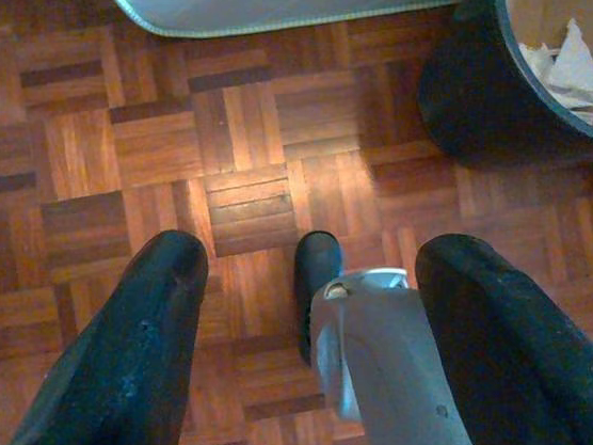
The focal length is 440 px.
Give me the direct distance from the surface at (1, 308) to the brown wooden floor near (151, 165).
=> 30.9 cm
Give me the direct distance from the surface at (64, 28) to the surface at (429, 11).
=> 53.9 cm
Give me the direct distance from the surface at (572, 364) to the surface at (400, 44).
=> 65.8 cm
